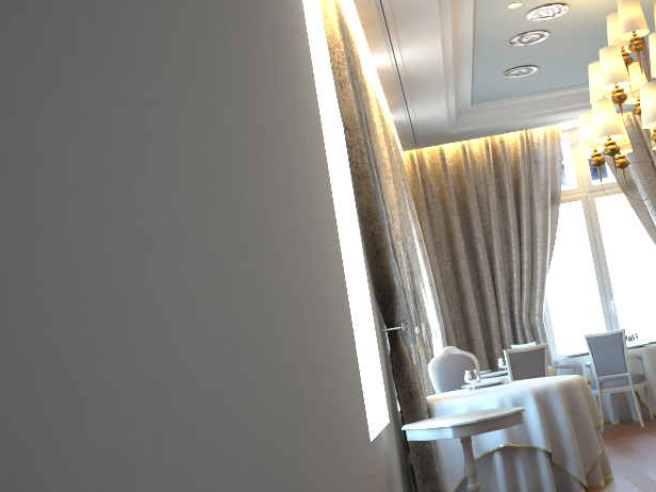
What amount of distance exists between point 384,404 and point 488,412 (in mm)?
897

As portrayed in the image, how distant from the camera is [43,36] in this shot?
66.5 inches

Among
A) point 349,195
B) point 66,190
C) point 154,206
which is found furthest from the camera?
point 349,195

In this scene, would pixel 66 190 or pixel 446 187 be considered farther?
pixel 446 187

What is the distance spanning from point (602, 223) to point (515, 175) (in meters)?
7.03

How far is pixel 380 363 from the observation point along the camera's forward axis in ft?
22.9

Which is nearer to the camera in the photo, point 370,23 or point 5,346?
point 5,346

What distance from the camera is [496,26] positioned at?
9.41 m

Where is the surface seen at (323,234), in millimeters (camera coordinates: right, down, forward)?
(-23, -60, 4980)

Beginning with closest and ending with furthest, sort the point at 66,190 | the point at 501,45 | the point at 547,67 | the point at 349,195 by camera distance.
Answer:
the point at 66,190 → the point at 349,195 → the point at 501,45 → the point at 547,67

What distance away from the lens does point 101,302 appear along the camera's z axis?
176cm

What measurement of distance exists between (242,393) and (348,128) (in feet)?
15.2

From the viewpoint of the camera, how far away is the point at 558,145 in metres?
13.3

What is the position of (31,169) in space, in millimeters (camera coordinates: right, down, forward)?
(-477, -123, 1552)

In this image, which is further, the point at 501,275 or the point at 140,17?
the point at 501,275

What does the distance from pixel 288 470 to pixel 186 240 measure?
1078mm

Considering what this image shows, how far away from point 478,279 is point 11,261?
12243 millimetres

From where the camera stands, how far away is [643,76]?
872cm

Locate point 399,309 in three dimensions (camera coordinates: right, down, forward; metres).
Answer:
(0.57, 0.50, 7.45)

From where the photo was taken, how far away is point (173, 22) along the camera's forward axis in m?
2.60

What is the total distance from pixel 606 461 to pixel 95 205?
6.50 metres

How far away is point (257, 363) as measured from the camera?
2937 mm

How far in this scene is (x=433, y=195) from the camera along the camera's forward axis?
13.6 meters
